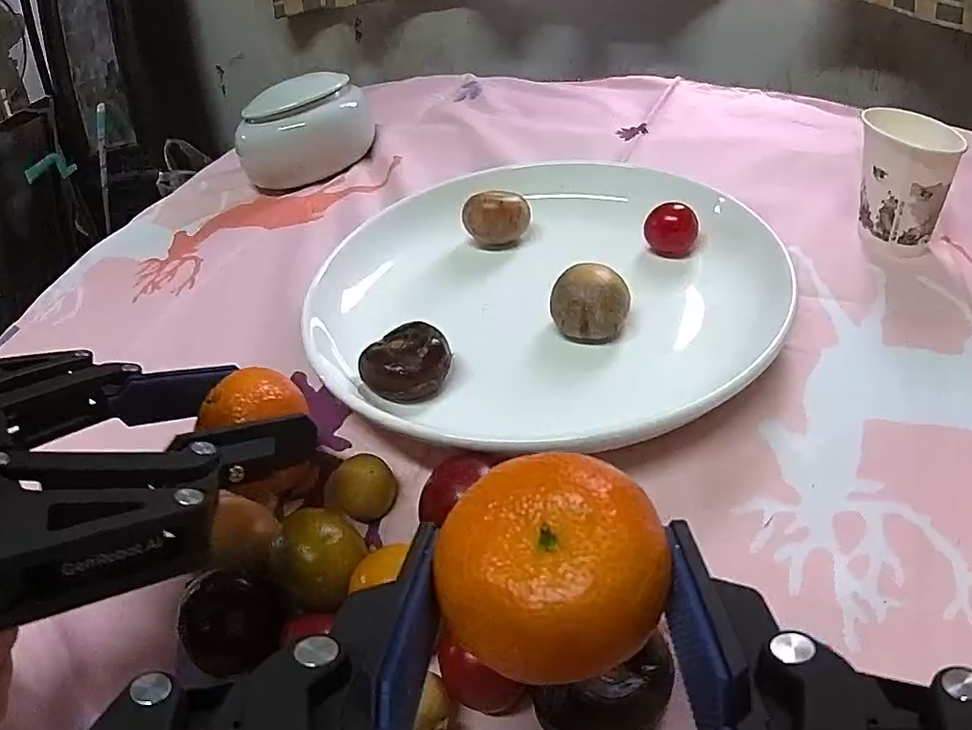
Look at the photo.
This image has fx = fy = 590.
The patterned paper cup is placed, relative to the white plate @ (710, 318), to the right in this shot.
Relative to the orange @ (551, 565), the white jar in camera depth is farther.
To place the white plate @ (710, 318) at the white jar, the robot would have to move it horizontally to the left in the image.
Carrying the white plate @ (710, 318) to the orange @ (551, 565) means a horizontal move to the left in the frame.
